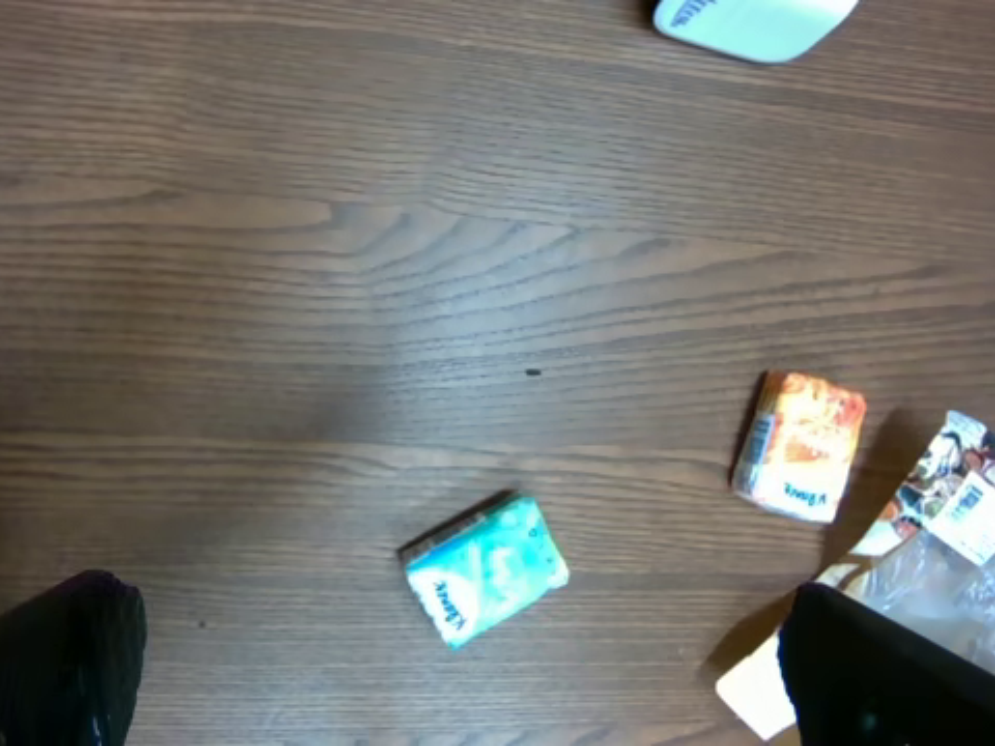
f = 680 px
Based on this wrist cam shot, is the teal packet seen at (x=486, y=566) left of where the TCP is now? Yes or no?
no
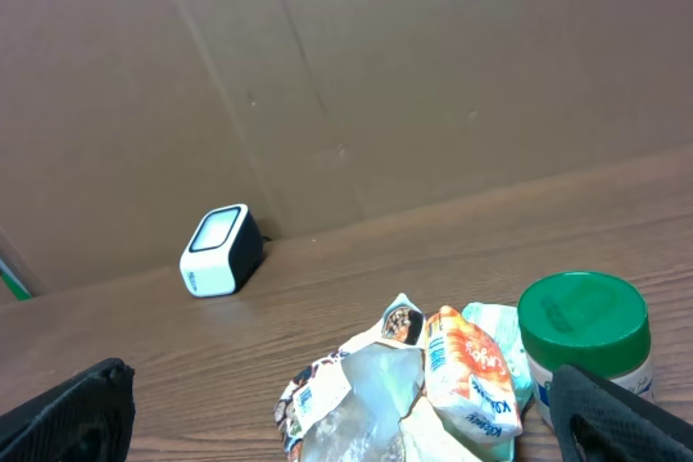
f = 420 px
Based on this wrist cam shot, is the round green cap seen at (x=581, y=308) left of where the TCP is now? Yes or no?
no
